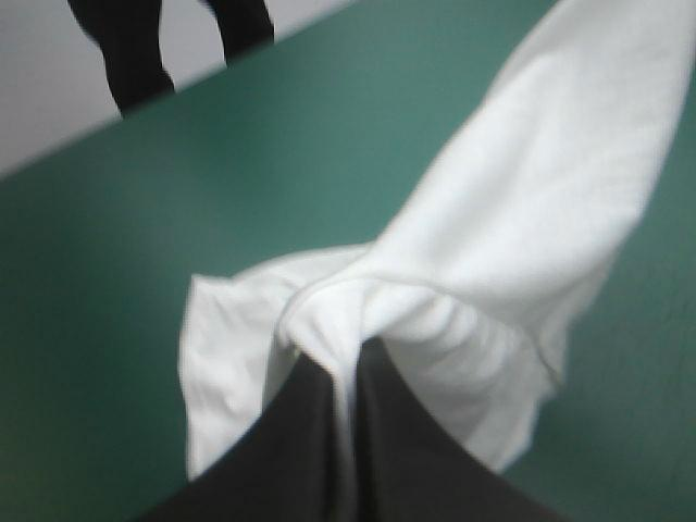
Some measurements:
### Which is at a greater distance from the camera, pixel (71, 452) or pixel (127, 286)? Format: JSON
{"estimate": "pixel (127, 286)"}

### Which is at a greater distance from the camera, pixel (65, 318) or pixel (384, 82)? Format: JSON
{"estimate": "pixel (384, 82)"}

### Which is at a greater distance from the camera, pixel (437, 106) or pixel (144, 283)? Format: JSON
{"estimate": "pixel (437, 106)"}

### I'd like the distance from the camera to pixel (248, 172). Measure in inches. Format: JSON
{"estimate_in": 24.2}

### How far apart are pixel (144, 283) and pixel (384, 82) in real space, point to point in inches? Format: JSON
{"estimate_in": 14.4}

### Estimate, in the real 3D scene, the distance from pixel (71, 452) to pixel (127, 286). Measure in inches. Format: JSON
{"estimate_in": 6.3}

